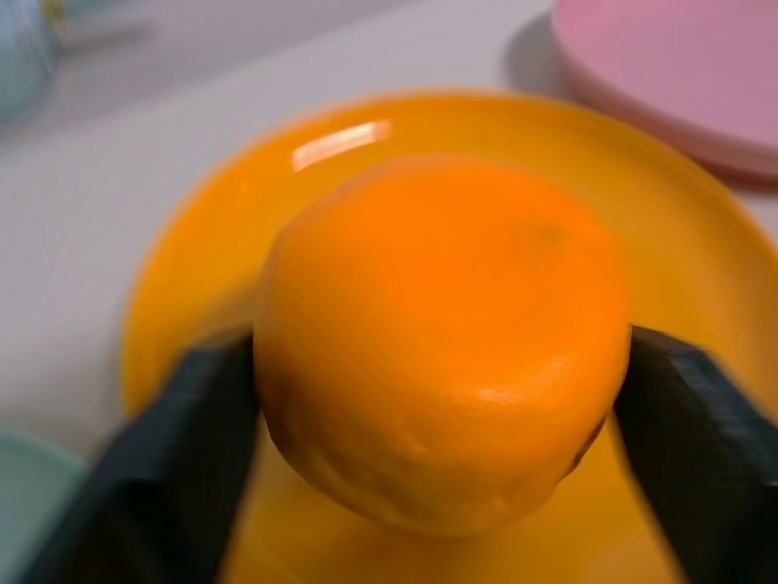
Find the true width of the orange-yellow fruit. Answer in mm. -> approx. 60 mm
